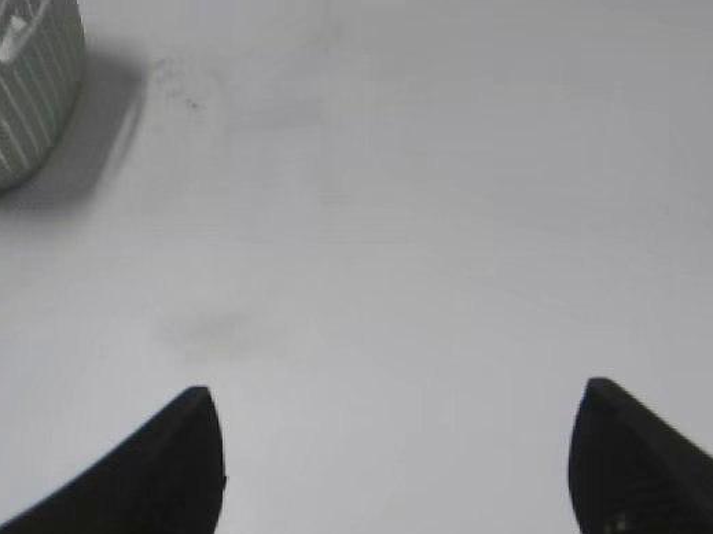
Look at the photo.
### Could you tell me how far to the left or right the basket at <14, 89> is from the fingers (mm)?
left: 205 mm

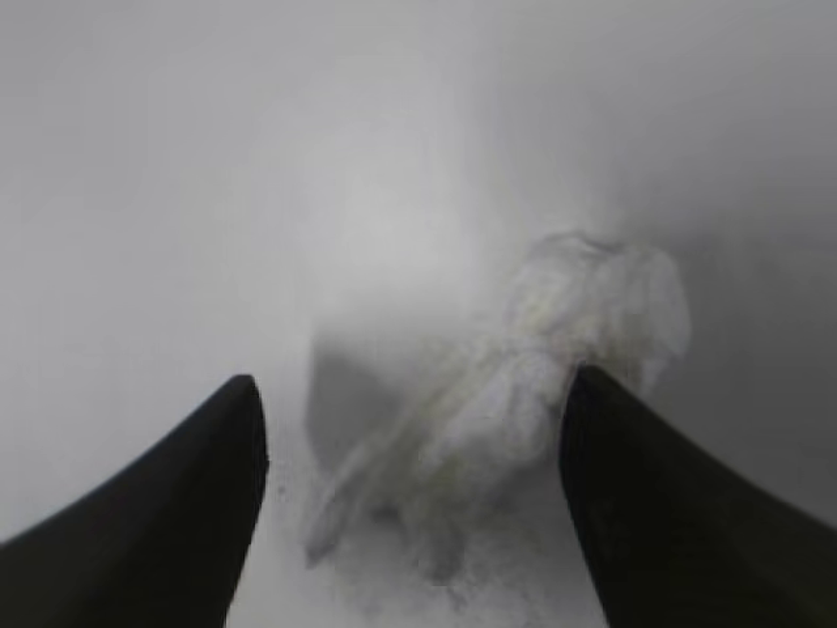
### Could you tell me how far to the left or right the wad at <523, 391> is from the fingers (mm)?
right: 20 mm

